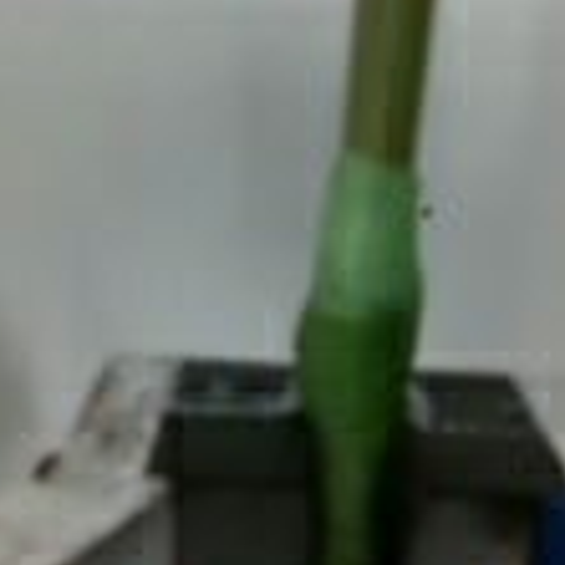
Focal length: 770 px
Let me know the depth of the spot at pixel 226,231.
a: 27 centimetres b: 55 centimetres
a
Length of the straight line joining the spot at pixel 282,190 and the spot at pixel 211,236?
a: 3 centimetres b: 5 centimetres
a
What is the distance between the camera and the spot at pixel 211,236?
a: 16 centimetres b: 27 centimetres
b
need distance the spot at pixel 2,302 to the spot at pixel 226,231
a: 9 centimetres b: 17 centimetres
a
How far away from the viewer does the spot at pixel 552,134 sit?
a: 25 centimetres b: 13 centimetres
a
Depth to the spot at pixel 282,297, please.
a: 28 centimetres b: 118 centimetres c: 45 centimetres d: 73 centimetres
a
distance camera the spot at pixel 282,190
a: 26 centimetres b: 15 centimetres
a
